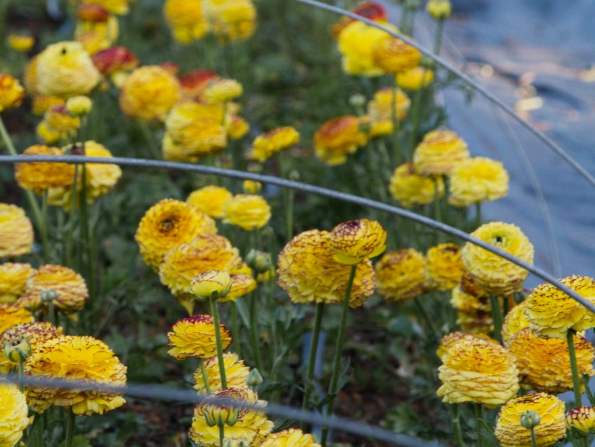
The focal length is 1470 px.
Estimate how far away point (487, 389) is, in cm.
113.2
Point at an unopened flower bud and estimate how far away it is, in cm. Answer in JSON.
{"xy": [211, 285], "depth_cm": 109.3}
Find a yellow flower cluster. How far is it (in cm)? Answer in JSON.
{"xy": [75, 369], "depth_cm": 109.3}
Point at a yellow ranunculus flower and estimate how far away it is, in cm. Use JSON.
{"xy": [320, 272], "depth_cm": 120.5}
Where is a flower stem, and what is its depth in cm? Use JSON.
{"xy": [339, 349], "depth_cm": 128.5}
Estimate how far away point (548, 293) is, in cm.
111.6
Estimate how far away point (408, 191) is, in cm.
158.6
